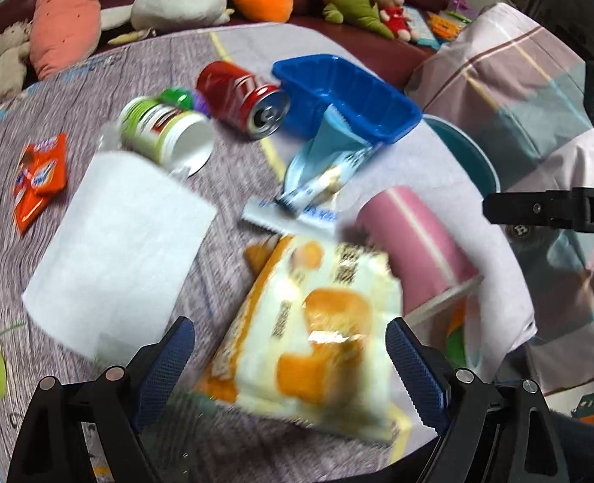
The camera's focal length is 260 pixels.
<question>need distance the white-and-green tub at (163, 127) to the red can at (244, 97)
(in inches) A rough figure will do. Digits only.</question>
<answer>3</answer>
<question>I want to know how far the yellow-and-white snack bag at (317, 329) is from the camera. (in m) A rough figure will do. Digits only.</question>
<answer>0.14</answer>
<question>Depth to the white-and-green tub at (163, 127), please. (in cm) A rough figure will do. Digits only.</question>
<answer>17</answer>
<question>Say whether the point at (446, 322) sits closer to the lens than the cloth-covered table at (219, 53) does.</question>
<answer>Yes.</answer>
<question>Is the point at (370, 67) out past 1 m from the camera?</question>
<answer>No.</answer>
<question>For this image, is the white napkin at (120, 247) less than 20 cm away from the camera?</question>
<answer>Yes.</answer>
